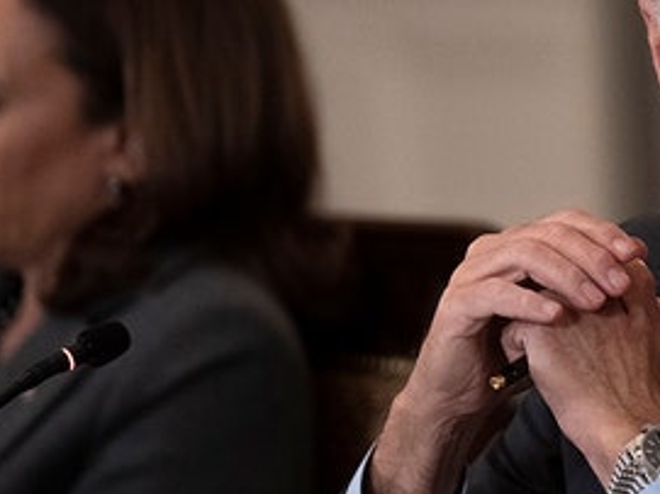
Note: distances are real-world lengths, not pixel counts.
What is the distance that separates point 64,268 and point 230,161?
0.91ft

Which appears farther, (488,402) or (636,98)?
(636,98)

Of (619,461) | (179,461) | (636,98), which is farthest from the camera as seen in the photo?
(636,98)

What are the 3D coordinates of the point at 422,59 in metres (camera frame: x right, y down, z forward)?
(0.19, -0.39, 9.56)

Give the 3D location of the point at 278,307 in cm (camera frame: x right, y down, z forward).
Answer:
(-7, 8, 636)

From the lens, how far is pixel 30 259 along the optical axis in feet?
22.2

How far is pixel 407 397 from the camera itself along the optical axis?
4.52 meters

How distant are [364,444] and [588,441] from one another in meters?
2.19

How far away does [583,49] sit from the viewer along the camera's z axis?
9.13 meters

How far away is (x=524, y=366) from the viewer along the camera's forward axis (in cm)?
446

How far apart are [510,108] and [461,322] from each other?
16.6 ft

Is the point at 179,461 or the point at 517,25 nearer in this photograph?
the point at 179,461

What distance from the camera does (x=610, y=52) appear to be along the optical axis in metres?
8.97

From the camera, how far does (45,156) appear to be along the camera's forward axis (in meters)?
6.64

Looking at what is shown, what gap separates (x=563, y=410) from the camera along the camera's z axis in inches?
166

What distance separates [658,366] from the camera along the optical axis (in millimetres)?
4327

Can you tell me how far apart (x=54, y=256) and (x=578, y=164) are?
8.75ft

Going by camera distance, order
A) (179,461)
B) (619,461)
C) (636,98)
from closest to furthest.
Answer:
(619,461) < (179,461) < (636,98)

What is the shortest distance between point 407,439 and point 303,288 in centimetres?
200

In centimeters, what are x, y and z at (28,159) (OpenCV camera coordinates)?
(-43, -12, 664)

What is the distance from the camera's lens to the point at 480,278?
435 centimetres

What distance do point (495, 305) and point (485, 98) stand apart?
204 inches

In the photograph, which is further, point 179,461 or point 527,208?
point 527,208
